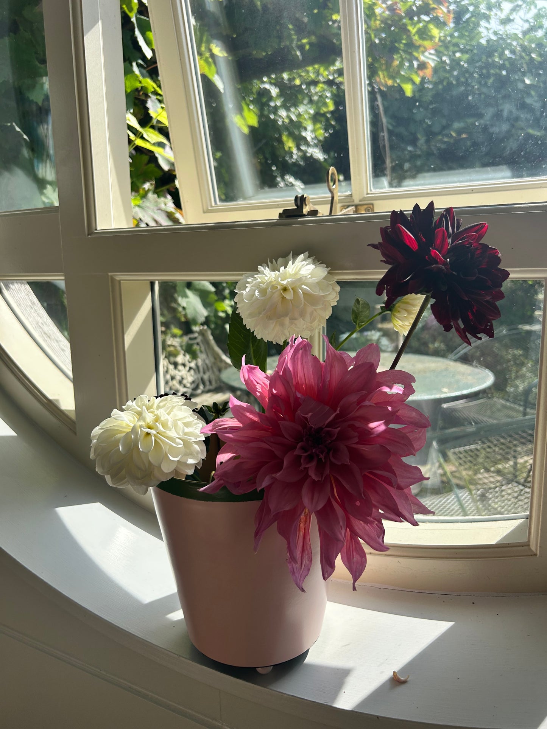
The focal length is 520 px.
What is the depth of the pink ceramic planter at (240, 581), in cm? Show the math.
Opposite edges: (240, 501), (240, 667)
True size ≈ 19.7 cm
Size in pixels = 667 - 501 = 166 px
Distance from the camera = focal length * true size / size in pixels = 520 * 19.7 / 166 = 61.7 cm
